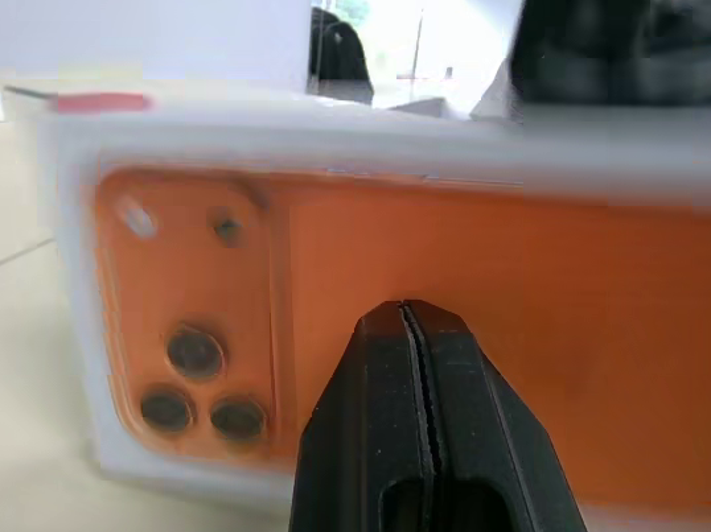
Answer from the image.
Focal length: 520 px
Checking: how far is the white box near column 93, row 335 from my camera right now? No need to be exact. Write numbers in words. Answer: Eleven centimetres
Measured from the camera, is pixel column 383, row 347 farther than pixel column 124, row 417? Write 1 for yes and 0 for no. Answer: 0
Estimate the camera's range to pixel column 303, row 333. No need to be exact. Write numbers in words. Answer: Ten centimetres
